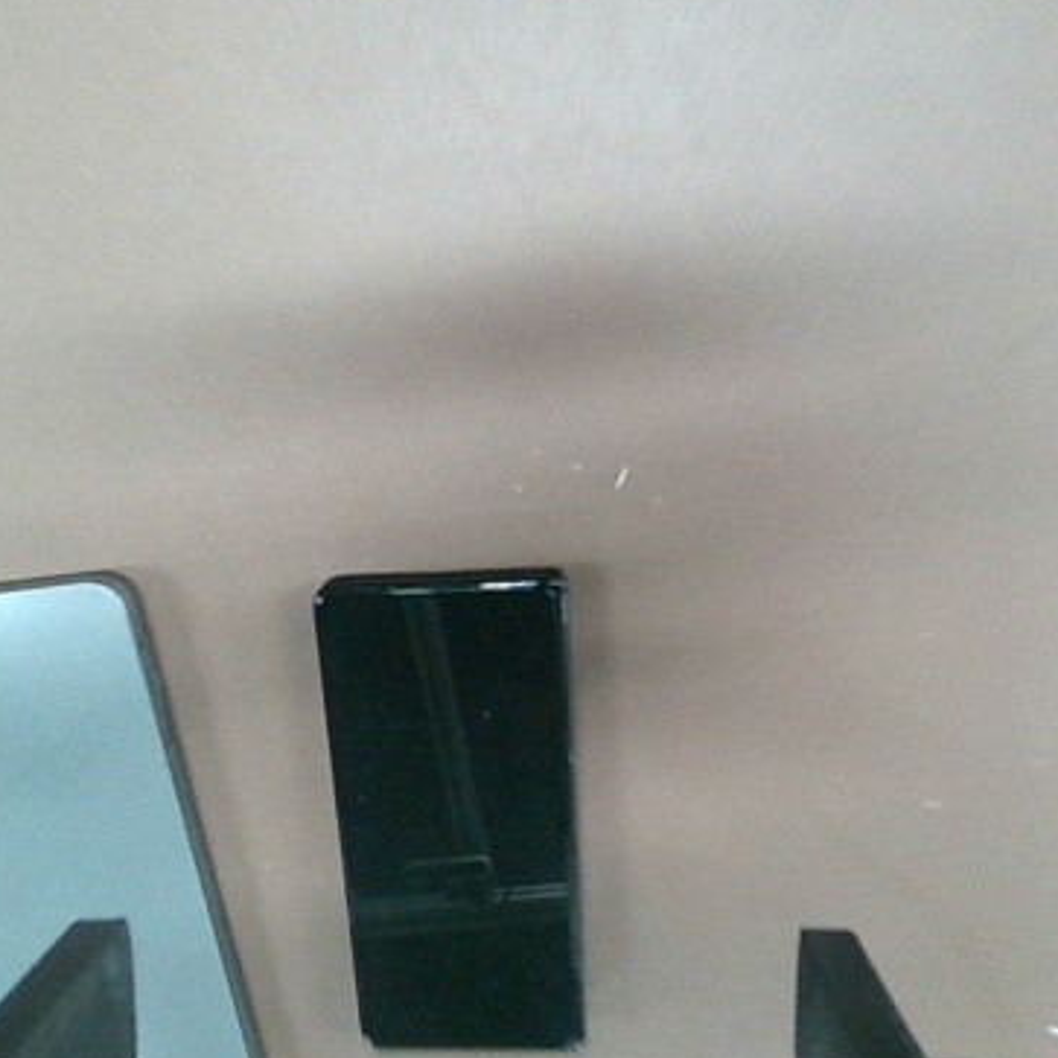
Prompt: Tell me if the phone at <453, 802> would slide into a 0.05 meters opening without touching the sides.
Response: no

